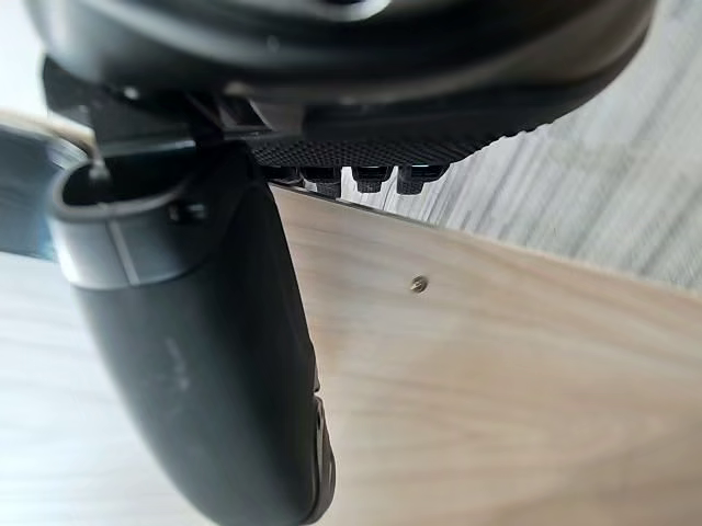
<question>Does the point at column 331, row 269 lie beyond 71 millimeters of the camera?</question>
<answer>yep</answer>
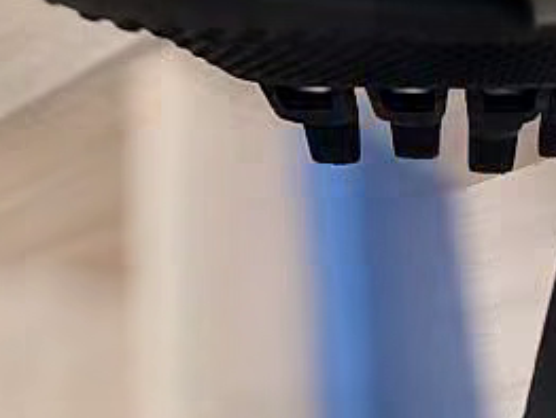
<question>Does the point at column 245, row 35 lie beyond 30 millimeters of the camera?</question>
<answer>yep</answer>
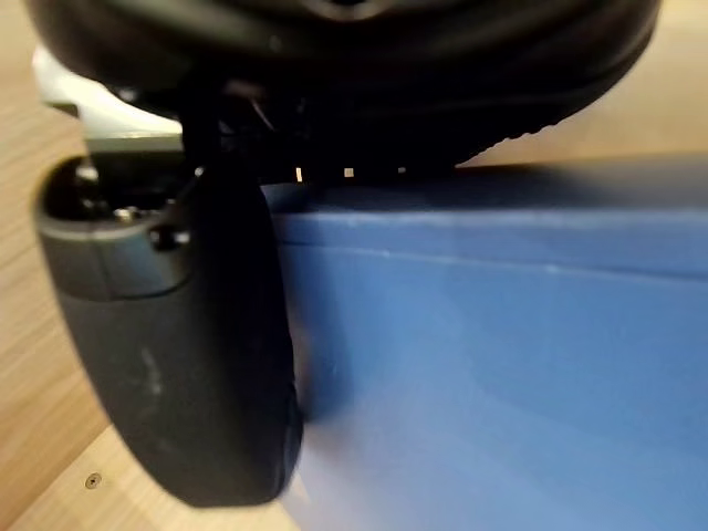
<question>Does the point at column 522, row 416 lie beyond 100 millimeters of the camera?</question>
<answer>nope</answer>
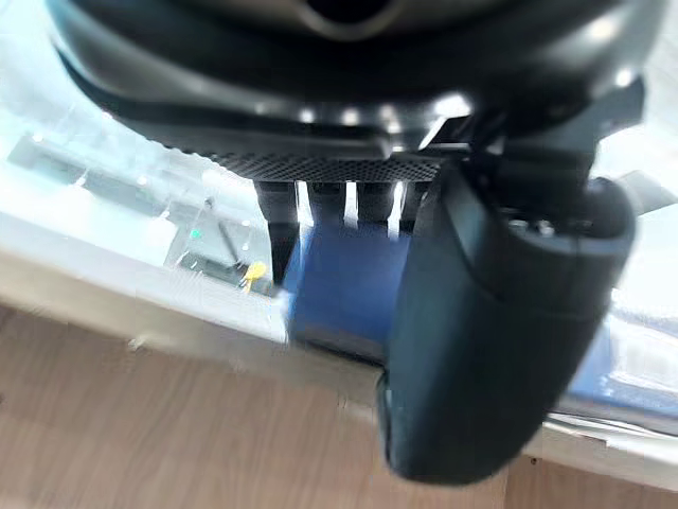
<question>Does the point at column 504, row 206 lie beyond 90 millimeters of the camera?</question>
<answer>nope</answer>
